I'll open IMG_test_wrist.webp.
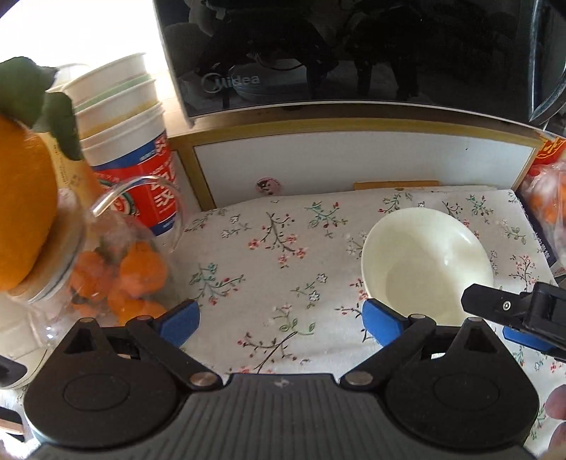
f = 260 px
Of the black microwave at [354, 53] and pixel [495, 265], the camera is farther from pixel [495, 265].
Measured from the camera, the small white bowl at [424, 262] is 8.4 inches away.
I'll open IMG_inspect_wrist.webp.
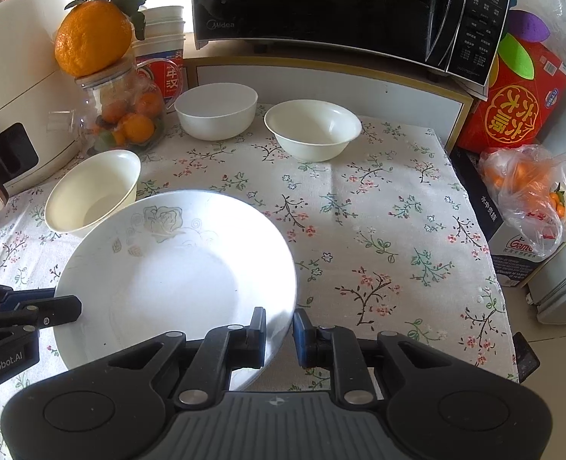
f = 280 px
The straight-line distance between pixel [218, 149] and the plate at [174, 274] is 8.0 inches.
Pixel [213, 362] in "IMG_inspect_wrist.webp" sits 2.7 inches from the camera.
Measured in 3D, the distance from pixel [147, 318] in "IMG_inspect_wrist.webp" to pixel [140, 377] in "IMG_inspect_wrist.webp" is 4.8 inches.
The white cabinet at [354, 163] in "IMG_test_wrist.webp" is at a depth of 10.6 inches.
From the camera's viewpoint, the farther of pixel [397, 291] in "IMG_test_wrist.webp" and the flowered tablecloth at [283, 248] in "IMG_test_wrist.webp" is the flowered tablecloth at [283, 248] in "IMG_test_wrist.webp".
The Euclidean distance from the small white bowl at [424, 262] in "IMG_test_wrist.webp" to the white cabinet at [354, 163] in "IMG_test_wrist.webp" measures 5.0 inches.
